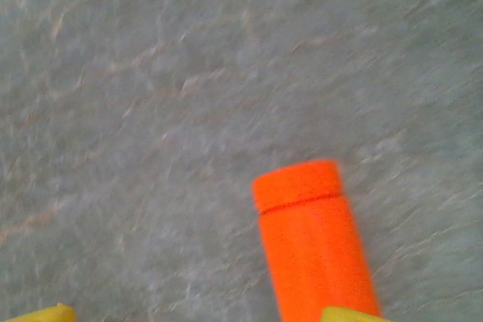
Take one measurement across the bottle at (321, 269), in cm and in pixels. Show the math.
Actual size ≈ 5.0 cm
Opposite edges: (272, 281), (365, 259)
Apparent size = √((365 − 272)² + (281 − 259)²) = 96 px
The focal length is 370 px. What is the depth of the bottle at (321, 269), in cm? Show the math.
Depth = focal length × actual size ÷ apparent size = 370 × 5.0 ÷ 96 = 19.3 cm
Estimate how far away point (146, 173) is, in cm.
27.5
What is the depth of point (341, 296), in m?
0.181
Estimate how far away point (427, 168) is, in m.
0.219
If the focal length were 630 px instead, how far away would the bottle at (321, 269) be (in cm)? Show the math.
Depth = focal length × actual size ÷ apparent size = 630 × 5.0 ÷ 96 = 32.8 cm
